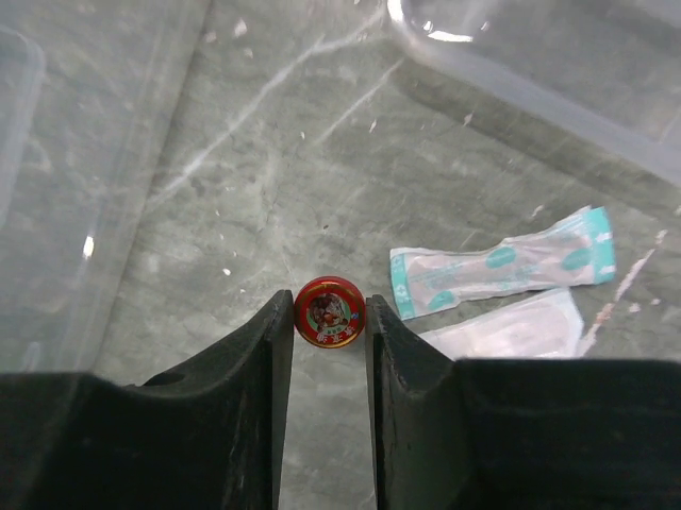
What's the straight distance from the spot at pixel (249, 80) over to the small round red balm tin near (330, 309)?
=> ~4.0in
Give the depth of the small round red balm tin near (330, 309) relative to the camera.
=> ~5.9in
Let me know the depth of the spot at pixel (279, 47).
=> ~6.7in
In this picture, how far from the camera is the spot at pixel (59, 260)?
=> ~7.5in
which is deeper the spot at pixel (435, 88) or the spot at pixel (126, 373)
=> The spot at pixel (126, 373)
